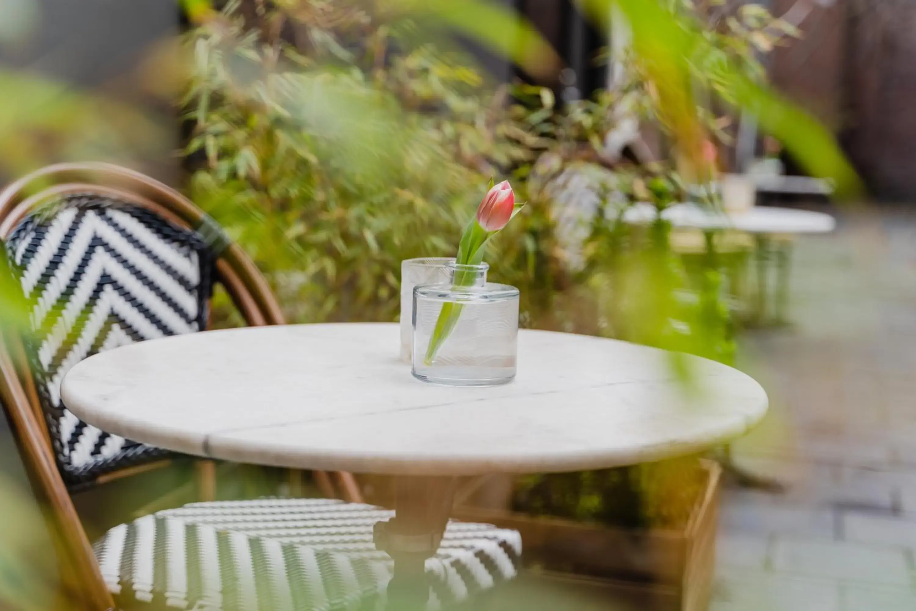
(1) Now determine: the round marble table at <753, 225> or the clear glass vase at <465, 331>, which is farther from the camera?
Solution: round marble table
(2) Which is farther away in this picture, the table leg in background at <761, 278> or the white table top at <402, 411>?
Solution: table leg in background
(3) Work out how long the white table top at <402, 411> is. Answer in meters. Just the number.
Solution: 0.68
